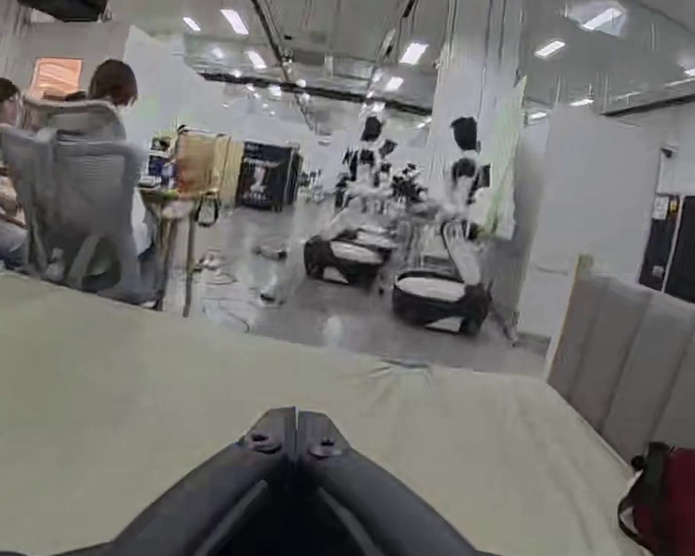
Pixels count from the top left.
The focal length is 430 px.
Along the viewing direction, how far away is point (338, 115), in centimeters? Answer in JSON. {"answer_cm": 748.4}
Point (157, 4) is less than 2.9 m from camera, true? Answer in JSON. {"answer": false}
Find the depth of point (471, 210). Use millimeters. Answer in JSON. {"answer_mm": 3009}
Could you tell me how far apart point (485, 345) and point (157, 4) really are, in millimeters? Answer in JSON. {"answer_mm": 8029}
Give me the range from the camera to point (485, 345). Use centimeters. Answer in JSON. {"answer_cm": 289.7}
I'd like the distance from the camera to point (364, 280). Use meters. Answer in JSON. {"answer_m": 3.816}
